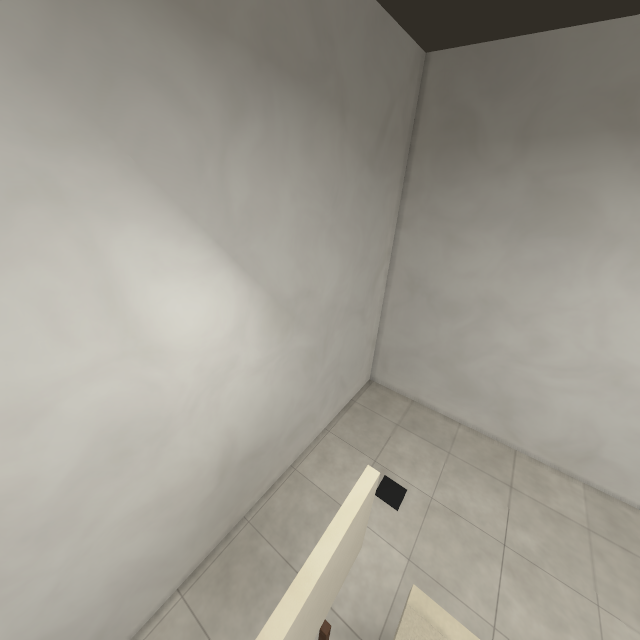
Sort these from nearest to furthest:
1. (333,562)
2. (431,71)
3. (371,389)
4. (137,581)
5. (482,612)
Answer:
(333,562)
(137,581)
(482,612)
(431,71)
(371,389)

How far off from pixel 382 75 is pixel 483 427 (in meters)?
2.71

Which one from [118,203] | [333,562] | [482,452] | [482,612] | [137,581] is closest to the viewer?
[118,203]

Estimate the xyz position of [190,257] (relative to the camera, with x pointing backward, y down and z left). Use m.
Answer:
(-0.933, -0.214, 0.443)

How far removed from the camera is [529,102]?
1551 mm

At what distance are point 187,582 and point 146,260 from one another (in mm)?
1757

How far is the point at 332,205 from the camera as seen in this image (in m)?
1.48

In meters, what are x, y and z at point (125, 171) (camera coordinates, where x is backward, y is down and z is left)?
(-0.716, -0.390, 0.511)

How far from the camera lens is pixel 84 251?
2.303 feet

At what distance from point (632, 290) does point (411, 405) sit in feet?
5.82

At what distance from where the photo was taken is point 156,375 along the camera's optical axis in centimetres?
97.3

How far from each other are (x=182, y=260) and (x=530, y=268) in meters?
2.08

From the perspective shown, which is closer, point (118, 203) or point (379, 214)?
point (118, 203)

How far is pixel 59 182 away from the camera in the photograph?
62.6cm

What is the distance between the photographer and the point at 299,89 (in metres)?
1.07

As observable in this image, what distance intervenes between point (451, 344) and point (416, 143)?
1.58 meters

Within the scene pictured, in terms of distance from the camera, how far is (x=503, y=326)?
2.04 meters

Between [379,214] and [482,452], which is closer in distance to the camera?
[379,214]

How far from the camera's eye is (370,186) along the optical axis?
5.676 feet

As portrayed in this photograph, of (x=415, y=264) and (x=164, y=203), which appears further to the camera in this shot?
(x=415, y=264)

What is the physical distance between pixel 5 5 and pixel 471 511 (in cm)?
284.5

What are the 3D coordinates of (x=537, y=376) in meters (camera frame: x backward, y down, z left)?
(-2.025, 0.419, -1.614)

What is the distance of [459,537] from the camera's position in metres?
1.74
